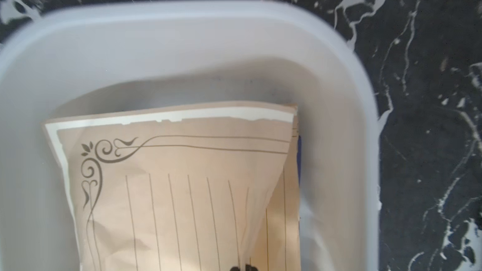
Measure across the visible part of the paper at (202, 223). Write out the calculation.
True span ≈ 13.2 cm
Endpoints: (75, 226), (297, 221)
Apparent span = √((297 - 75)² + (226 - 221)²) = 222 px
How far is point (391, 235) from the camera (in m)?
0.157
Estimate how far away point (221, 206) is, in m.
0.115
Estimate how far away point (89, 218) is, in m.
0.115
